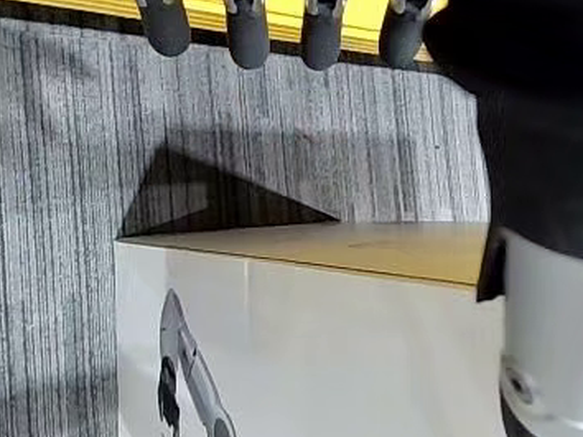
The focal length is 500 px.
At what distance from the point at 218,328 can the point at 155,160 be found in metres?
0.316

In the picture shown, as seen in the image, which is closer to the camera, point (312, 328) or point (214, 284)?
point (312, 328)

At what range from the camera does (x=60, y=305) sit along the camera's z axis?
55.3 cm

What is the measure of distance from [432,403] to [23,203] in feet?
1.598

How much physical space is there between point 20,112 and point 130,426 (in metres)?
0.345

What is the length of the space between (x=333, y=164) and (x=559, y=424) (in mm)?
652

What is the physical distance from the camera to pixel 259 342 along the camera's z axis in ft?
0.953

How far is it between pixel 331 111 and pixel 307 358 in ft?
1.701

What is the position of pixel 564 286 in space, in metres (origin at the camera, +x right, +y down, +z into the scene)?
(0.034, 0.008, 0.061)

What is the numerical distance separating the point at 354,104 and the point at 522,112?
70.3 cm

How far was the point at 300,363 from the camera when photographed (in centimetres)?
25.7

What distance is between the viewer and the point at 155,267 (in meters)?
0.460

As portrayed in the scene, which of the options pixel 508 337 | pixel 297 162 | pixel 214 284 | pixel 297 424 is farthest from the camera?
pixel 297 162

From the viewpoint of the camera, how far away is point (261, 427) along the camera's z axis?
0.960 feet

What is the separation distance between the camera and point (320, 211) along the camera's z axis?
2.318 feet

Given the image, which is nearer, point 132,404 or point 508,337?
point 508,337

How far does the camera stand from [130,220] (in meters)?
0.586

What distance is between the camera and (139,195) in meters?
0.589

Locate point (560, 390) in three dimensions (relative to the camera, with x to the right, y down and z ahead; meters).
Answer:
(0.039, 0.024, 0.072)

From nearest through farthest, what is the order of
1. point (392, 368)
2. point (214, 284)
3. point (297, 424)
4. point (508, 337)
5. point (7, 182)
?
point (508, 337) < point (392, 368) < point (297, 424) < point (214, 284) < point (7, 182)

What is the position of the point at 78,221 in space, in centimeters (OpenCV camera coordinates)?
(-23.3, 0.2, 55.7)

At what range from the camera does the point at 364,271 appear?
217 millimetres

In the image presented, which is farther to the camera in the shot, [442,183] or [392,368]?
[442,183]
